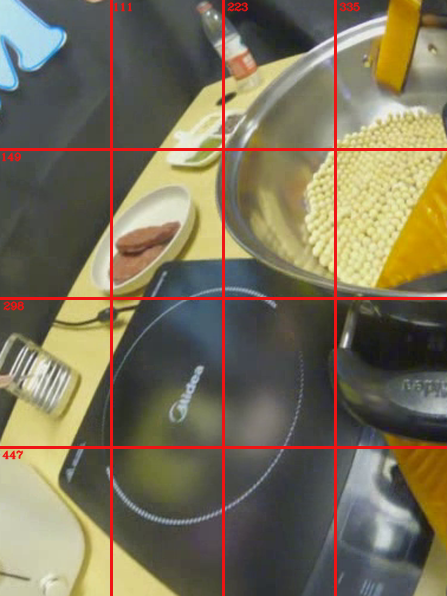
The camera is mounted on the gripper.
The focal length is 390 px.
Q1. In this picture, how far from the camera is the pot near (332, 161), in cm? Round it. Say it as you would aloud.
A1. Twenty-six centimetres.

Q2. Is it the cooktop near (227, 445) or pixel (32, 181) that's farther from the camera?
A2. Pixel (32, 181).

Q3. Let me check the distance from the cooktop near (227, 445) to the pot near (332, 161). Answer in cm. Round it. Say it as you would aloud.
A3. Twenty-two centimetres.

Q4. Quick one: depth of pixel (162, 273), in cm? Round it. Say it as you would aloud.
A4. Forty-two centimetres.

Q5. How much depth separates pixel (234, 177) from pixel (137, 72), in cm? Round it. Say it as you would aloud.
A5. Fifty-nine centimetres.

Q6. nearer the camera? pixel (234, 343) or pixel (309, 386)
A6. Pixel (309, 386).

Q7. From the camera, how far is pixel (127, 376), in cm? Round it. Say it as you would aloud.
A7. Thirty-five centimetres.

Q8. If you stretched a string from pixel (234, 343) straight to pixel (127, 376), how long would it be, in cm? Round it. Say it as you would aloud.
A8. Fourteen centimetres.

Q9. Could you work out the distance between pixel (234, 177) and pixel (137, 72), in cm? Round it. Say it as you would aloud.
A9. Eighty-two centimetres.

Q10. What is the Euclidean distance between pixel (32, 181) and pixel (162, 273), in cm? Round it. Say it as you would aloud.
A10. Forty-five centimetres.

